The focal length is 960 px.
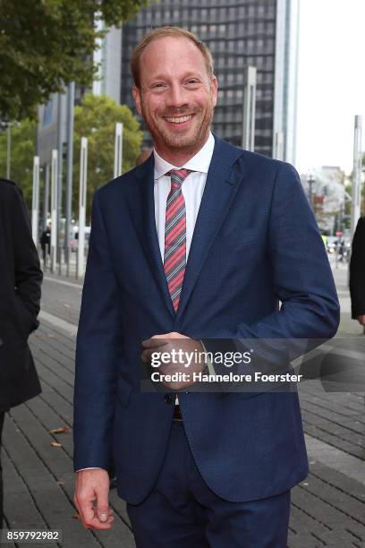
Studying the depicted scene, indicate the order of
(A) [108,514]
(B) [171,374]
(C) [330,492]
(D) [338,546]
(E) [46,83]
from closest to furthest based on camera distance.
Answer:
(B) [171,374], (A) [108,514], (D) [338,546], (C) [330,492], (E) [46,83]

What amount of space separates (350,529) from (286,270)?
10.4ft

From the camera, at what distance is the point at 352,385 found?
218cm

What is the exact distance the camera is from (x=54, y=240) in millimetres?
36250

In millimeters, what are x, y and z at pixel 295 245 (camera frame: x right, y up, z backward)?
(254, 63, -2146)

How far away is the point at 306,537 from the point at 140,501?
275 centimetres

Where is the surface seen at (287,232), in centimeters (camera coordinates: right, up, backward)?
(24, 9, -217)

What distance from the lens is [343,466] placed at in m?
6.41

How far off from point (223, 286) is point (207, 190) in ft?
0.80

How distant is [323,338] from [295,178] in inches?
16.0

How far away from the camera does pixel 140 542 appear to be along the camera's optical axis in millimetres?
2359

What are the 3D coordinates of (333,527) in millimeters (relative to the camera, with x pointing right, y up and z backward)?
(787, -1325, -4996)

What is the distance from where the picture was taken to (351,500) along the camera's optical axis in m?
5.54

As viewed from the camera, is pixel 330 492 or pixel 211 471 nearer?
pixel 211 471

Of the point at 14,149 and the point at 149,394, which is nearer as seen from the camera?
the point at 149,394

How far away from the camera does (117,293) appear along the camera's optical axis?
2.43 m

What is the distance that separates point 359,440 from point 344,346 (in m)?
5.38

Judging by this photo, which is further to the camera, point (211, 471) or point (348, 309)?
point (348, 309)

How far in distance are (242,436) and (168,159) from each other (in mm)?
694

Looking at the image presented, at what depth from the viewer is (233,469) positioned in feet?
7.22

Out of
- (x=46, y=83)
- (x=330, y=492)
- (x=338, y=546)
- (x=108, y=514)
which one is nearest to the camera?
(x=108, y=514)

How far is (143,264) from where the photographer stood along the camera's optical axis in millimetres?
2305

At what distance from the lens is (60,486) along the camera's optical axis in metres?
5.74
